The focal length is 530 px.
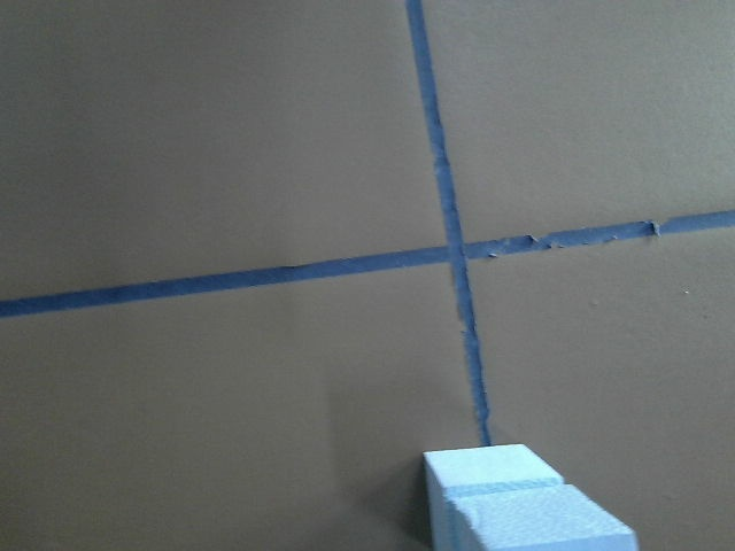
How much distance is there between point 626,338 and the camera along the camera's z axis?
0.332m

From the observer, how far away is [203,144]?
0.318 m

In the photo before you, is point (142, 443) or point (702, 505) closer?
point (142, 443)

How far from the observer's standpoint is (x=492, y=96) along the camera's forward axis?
0.332 meters

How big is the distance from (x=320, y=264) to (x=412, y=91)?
121 millimetres

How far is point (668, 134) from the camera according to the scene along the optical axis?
0.339 m

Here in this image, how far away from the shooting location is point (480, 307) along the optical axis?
1.071 feet

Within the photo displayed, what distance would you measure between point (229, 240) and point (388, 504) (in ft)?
0.602

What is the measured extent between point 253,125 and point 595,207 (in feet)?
0.711

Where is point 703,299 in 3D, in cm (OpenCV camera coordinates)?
(21.2, 1.3, 33.7)

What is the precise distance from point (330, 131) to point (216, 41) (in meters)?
0.087

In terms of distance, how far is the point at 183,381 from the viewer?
1.024 feet

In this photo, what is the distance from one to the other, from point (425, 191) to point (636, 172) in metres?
0.136

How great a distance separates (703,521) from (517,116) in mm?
278

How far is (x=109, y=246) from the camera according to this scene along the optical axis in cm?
31.2

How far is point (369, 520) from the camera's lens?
12.45 inches

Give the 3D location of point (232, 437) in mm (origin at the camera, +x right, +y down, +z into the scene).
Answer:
(-79, 93, 313)

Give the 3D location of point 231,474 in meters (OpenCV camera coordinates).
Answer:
(-0.080, 0.115, 0.312)

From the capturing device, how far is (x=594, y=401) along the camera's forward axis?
329 millimetres
